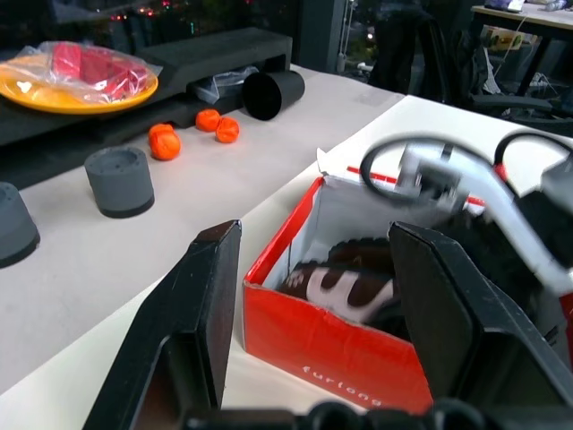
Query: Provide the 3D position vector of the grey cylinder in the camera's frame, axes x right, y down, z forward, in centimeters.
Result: (-17.0, -4.7, 35.3)
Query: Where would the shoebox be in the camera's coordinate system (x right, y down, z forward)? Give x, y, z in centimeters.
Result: (4.6, 8.8, 20.9)
